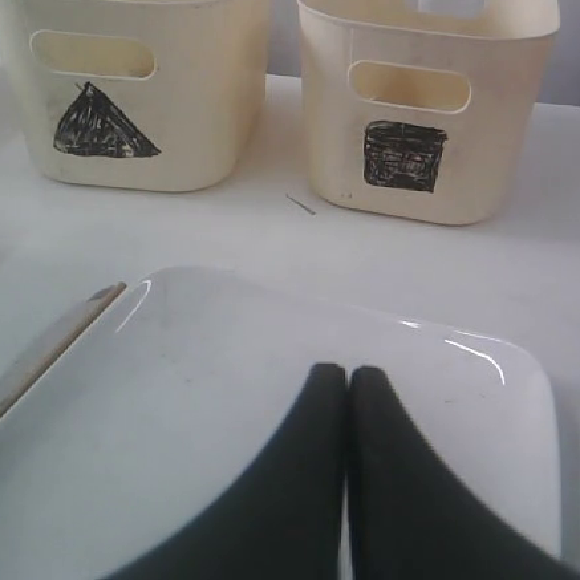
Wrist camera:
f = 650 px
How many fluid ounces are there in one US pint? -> 16 fluid ounces
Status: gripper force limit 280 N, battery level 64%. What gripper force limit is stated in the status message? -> 280 N
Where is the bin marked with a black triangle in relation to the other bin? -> Next to it, on the left
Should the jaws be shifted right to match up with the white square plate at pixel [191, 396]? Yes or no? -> no
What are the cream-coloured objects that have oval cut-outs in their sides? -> Bins
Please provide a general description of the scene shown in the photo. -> Two cream-coloured bins with cut-out handles stand on a white surface, each bearing a hand-drawn black shape. In front of them is a shiny white object with rounded corners, with a thin brown-edged item at its left. The dark tips of a gripper are visible at the bottom of the photo.
